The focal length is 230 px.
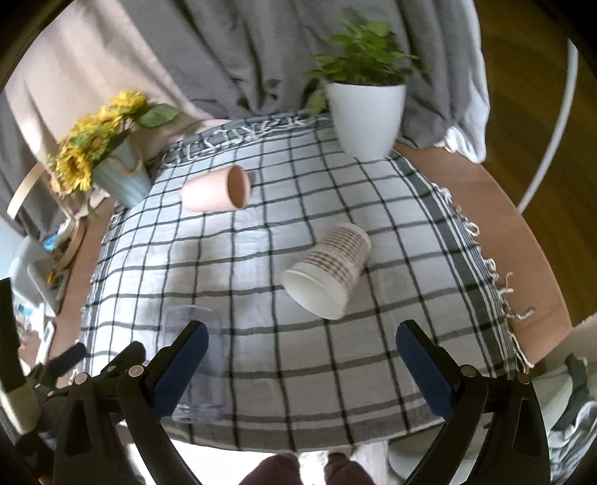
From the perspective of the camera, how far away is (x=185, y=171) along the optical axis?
0.478m

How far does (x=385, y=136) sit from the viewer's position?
0.347m

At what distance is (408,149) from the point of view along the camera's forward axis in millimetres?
405

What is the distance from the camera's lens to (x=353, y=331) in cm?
23.5

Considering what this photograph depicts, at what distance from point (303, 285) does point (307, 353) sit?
0.075 metres

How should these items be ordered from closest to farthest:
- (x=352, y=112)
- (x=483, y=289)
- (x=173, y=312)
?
(x=483, y=289), (x=173, y=312), (x=352, y=112)

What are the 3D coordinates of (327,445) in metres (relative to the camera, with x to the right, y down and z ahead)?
(0.026, 0.189, 0.171)

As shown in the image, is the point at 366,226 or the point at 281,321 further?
the point at 366,226

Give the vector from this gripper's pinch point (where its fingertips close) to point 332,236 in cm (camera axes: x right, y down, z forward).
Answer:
(3.1, -5.8, 11.3)

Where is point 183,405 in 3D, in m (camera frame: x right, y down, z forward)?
(-0.143, 0.180, 0.206)

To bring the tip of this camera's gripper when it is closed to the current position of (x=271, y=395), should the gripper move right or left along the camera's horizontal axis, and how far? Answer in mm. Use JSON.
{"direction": "left", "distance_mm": 33}

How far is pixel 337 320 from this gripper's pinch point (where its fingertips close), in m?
0.126

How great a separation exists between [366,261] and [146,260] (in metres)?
0.360

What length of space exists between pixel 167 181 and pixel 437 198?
57.4 cm

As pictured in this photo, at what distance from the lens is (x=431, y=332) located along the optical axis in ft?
0.709

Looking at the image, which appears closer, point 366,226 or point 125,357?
point 125,357

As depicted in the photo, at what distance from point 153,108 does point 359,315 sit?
0.572 metres

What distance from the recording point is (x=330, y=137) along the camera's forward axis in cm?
45.2

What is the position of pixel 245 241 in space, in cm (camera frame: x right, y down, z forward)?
(-8.1, -2.1, 32.4)

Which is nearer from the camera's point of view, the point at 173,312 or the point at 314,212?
the point at 173,312

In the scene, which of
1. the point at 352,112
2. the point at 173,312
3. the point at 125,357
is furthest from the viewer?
the point at 352,112

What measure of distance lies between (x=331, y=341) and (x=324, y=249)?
0.099 m

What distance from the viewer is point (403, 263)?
26.8 centimetres

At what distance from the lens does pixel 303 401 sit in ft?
0.660

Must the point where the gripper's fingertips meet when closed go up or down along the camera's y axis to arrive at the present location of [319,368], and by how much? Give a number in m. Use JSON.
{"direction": "down", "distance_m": 0.080}

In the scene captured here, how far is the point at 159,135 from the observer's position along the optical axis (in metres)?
0.445

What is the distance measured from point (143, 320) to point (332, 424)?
0.964ft
